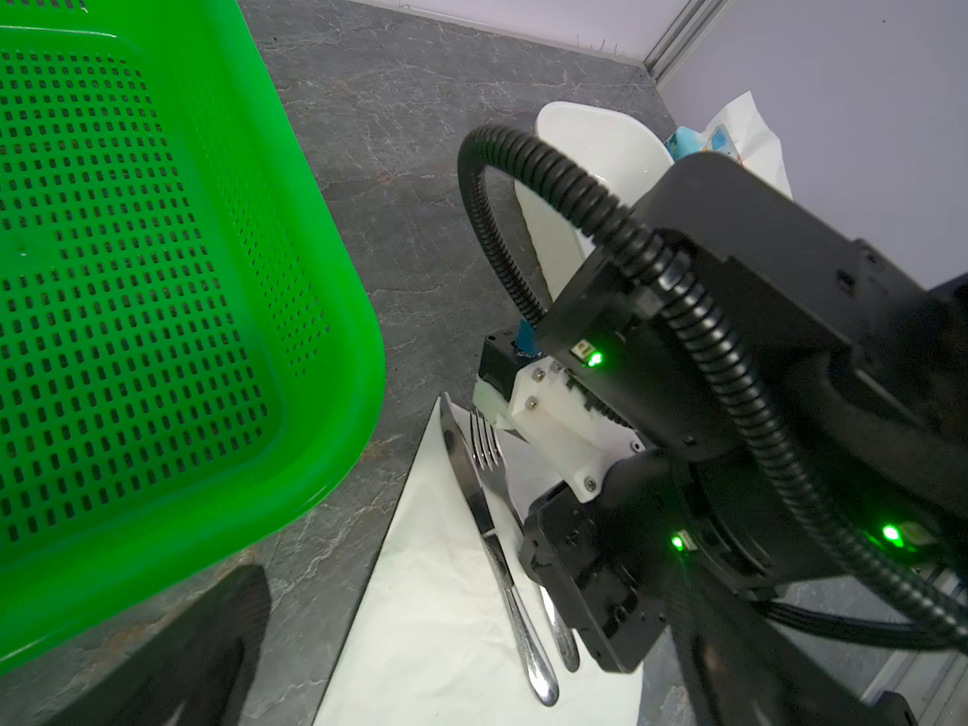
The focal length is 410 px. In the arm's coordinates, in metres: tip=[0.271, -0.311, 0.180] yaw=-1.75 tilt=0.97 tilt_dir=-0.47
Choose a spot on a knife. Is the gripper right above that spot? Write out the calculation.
Knife: pixel (538, 669)
Spot straight below the gripper: (340, 579)
Gap right in the picture: about 0.123 m
Gap up in the picture: about -0.048 m
Picture right, in the arm's axes = (cos(yaw), sin(yaw)) = (cos(-1.75), sin(-1.75)) = (-0.178, -0.984)
Picture up, in the arm's axes = (-sin(yaw), cos(yaw)) = (0.984, -0.178)
Move = gap right * picture right + gap up * picture up = 0.123 * (-0.178, -0.984) + (-0.048) * (0.984, -0.178) = (-0.069, -0.112) m
New position = tip + move = (0.271, -0.311) + (-0.069, -0.112) = (0.202, -0.423) m
Length of the move = sqrt((-0.069)^2 + (-0.112)^2) = 0.132 m
Lined up (within 0.02 m)? 0.132 >= 0.02, so no
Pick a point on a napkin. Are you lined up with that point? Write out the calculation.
Napkin: pixel (429, 661)
Spot straight below the gripper: (340, 579)
Gap right in the picture: about 0.054 m
Gap up in the picture: about -0.039 m
Picture right, in the arm's axes = (cos(yaw), sin(yaw)) = (cos(-1.75), sin(-1.75)) = (-0.178, -0.984)
Picture up, in the arm's axes = (-sin(yaw), cos(yaw)) = (0.984, -0.178)
Move = gap right * picture right + gap up * picture up = 0.054 * (-0.178, -0.984) + (-0.039) * (0.984, -0.178) = (-0.048, -0.046) m
New position = tip + move = (0.271, -0.311) + (-0.048, -0.046) = (0.223, -0.357) m
Length of the move = sqrt((-0.048)^2 + (-0.046)^2) = 0.066 m
Lined up (within 0.02 m)? 0.066 >= 0.02, so no
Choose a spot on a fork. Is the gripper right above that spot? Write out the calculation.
Fork: pixel (485, 444)
Spot straight below the gripper: (340, 579)
Gap right in the picture: about 0.091 m
Gap up in the picture: about 0.080 m
Picture right, in the arm's axes = (cos(yaw), sin(yaw)) = (cos(-1.75), sin(-1.75)) = (-0.178, -0.984)
Picture up, in the arm's axes = (-sin(yaw), cos(yaw)) = (0.984, -0.178)
Move = gap right * picture right + gap up * picture up = 0.091 * (-0.178, -0.984) + 0.080 * (0.984, -0.178) = (0.063, -0.104) m
New position = tip + move = (0.271, -0.311) + (0.063, -0.104) = (0.334, -0.415) m
Length of the move = sqrt(0.063^2 + (-0.104)^2) = 0.122 m
Lined up (within 0.02 m)? 0.122 >= 0.02, so no
